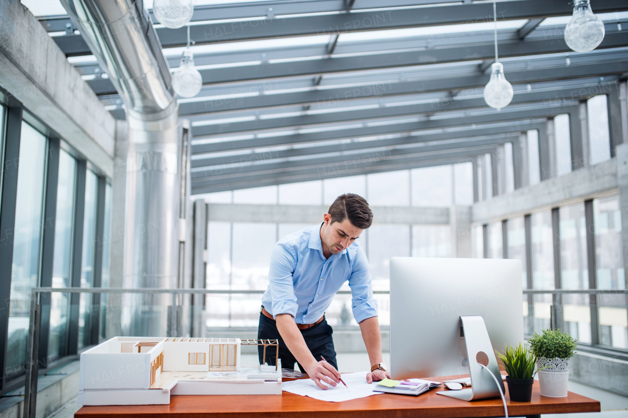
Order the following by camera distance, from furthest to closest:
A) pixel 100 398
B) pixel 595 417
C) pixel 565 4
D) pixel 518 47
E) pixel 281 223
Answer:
pixel 281 223 → pixel 518 47 → pixel 565 4 → pixel 595 417 → pixel 100 398

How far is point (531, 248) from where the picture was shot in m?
8.52

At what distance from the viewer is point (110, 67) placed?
315 centimetres

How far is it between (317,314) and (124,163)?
4161 millimetres

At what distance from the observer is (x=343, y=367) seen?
16.1 feet

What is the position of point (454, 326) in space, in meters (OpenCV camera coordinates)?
(0.51, 0.43, 1.71)

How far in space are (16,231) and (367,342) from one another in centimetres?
321

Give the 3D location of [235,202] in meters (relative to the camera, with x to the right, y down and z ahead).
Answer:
(-1.84, -0.16, 11.04)

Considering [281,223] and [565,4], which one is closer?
[565,4]

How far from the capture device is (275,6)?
426 centimetres

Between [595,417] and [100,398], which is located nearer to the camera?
[100,398]

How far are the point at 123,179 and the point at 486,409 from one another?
5110 mm

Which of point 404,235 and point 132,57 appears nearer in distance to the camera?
point 132,57

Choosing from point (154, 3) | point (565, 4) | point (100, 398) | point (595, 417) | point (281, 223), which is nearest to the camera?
point (100, 398)

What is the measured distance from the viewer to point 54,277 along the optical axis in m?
4.76

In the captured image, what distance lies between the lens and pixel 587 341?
5.46m

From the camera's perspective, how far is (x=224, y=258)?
11.0 metres

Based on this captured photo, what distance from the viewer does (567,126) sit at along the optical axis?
7797mm

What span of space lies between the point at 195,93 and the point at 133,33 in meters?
0.65

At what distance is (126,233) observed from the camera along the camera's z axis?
427 cm

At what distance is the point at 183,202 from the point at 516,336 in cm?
474

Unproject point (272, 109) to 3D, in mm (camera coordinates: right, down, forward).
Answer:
(-594, -1407, 6648)

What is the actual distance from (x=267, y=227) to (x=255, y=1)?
23.6ft
